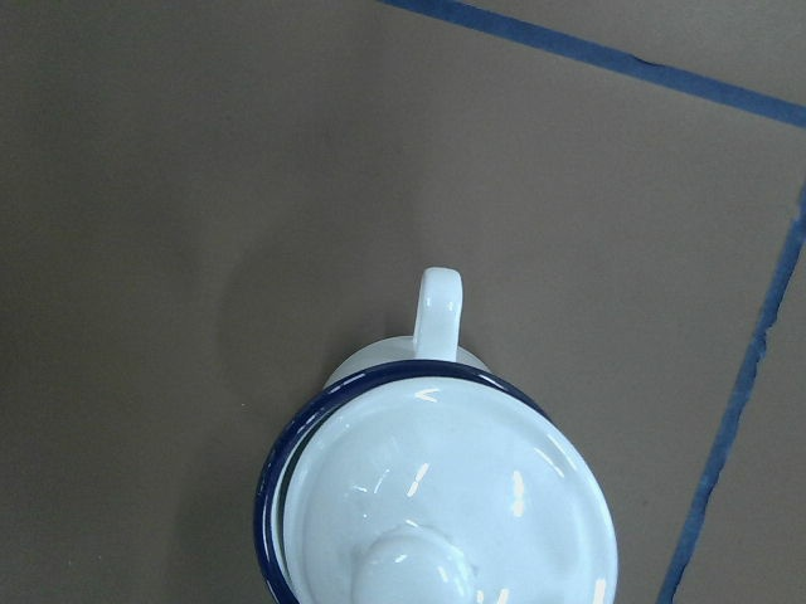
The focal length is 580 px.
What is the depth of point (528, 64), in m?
0.273
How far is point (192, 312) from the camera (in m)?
0.285
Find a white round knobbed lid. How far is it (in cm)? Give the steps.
Location: (446, 521)
Opposite edges: (286, 490), (600, 490)
Size in the image = 600 − 286 = 314 px
Real size ≈ 9.8 cm
Depth = focal length × real size / size in the image = 580 × 9.8 / 314 = 18.1 cm
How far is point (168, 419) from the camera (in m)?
0.291
